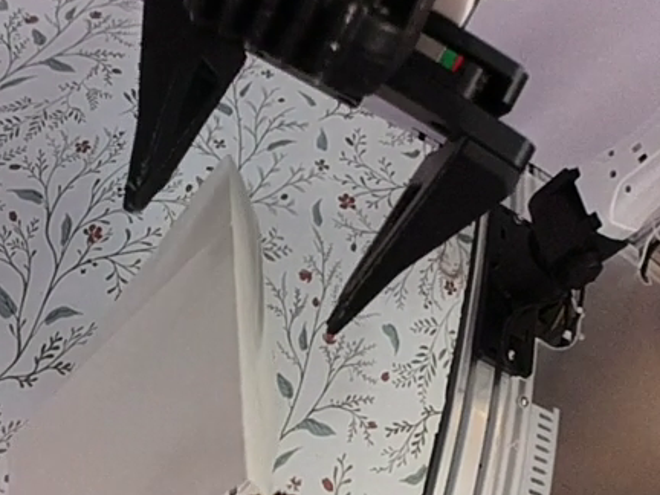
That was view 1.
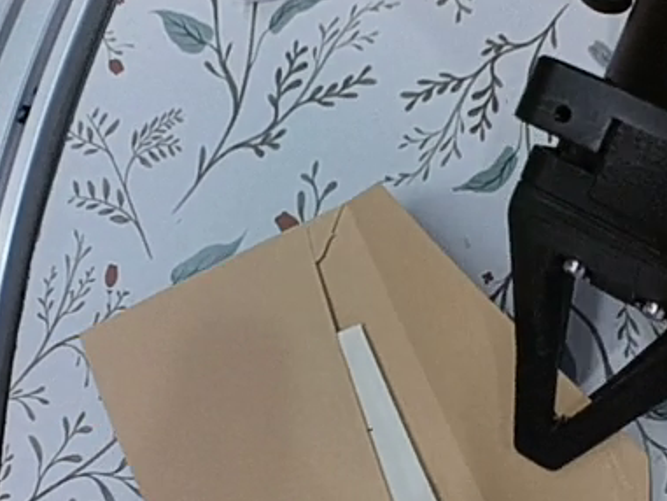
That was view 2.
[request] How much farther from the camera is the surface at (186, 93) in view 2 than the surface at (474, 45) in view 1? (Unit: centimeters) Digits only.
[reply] 8.5
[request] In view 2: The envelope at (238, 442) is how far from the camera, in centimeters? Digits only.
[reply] 19.0
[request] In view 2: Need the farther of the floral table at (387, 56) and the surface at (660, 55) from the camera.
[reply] floral table at (387, 56)
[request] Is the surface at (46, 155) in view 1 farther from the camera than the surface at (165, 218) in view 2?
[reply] Yes
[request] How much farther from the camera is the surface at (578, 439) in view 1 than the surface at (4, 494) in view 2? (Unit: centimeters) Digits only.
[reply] 26.2
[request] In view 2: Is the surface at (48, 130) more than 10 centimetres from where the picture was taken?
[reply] Yes
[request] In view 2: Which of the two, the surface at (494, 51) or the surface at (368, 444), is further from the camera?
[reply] surface at (494, 51)
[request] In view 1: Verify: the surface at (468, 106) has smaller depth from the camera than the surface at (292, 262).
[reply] Yes
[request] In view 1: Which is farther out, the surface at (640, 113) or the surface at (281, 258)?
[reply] surface at (640, 113)
